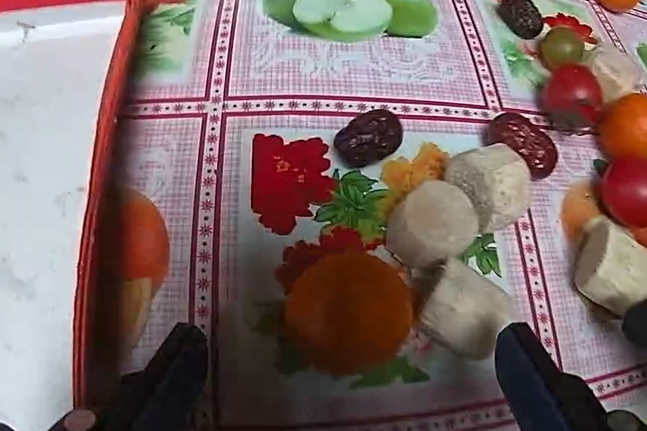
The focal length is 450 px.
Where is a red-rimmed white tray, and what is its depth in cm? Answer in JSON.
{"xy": [2, 91], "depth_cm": 15.5}
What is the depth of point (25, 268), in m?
0.128
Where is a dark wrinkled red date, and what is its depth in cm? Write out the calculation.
Location: (374, 134)
Opposite edges: (340, 156), (398, 120)
Size in the image = √((398 − 340)² + (156 − 120)²) = 68 px
Actual size ≈ 2.5 cm
Depth = focal length × actual size / size in the image = 450 × 2.5 / 68 = 16.5 cm
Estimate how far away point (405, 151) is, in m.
0.176
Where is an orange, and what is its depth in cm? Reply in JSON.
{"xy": [634, 124], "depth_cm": 17.3}
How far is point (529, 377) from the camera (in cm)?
8.9
